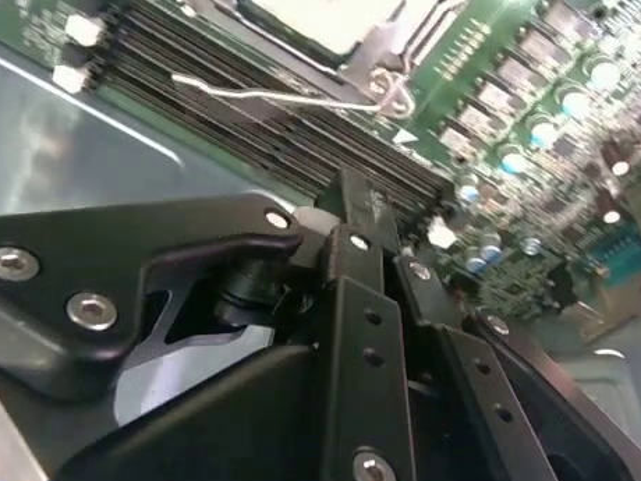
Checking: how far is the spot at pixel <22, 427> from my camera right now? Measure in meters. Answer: 0.064 m.
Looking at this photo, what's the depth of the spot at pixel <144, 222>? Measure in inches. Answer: 3.5 in.
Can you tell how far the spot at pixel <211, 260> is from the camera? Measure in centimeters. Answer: 9.6 cm.
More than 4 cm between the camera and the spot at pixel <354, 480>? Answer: Yes.
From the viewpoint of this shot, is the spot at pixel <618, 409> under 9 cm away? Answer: No.
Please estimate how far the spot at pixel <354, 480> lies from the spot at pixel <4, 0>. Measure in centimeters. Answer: 21.3 cm.
